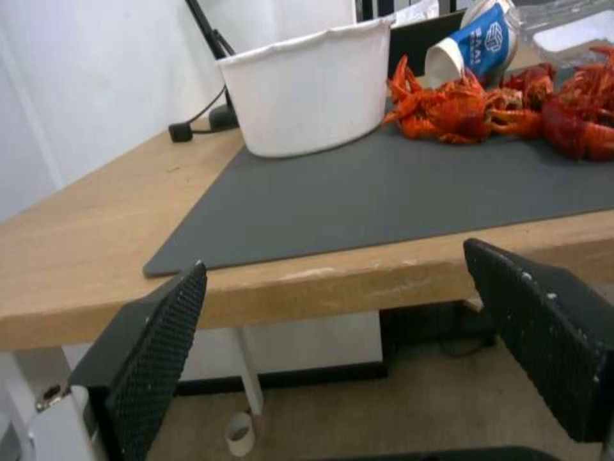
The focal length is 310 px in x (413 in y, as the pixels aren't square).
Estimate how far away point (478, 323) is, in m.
1.10
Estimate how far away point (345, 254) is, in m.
0.20
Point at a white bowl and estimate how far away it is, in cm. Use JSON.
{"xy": [307, 93], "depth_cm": 31.2}
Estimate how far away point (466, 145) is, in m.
0.28
